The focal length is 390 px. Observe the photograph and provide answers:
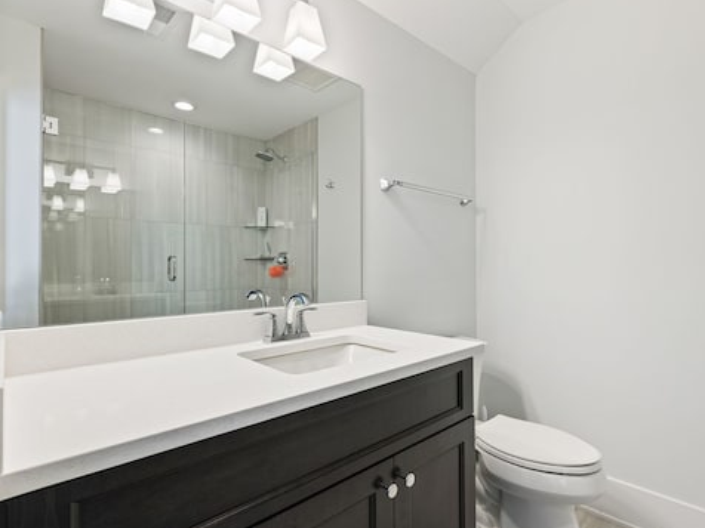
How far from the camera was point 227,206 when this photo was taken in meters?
1.28

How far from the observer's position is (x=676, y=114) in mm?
1506

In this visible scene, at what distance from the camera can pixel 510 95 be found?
2.04 m

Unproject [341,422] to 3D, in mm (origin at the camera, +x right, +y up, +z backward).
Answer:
(-20, -329, -811)

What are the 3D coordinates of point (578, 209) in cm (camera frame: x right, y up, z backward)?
(106, 25, -178)

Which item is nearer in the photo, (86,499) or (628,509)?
(86,499)

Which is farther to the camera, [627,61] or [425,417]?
[627,61]

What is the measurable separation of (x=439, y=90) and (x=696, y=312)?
149 centimetres

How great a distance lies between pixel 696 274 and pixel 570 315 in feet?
1.67

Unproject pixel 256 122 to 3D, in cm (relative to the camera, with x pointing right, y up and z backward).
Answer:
(-32, 48, -137)

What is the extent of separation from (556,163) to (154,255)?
1756mm

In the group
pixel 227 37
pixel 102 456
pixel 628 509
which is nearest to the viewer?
pixel 102 456

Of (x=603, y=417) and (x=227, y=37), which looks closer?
(x=227, y=37)

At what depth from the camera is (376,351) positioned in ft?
4.18

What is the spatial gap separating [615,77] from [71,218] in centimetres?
208

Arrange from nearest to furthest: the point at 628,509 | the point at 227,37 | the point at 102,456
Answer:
the point at 102,456 < the point at 227,37 < the point at 628,509

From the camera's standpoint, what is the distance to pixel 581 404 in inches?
68.9

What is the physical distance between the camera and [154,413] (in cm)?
65

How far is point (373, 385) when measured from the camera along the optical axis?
85cm

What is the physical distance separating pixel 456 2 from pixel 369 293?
1.38 meters

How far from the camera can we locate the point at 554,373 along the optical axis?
1.84m

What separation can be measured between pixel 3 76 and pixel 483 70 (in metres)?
2.03

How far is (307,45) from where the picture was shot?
1.42m
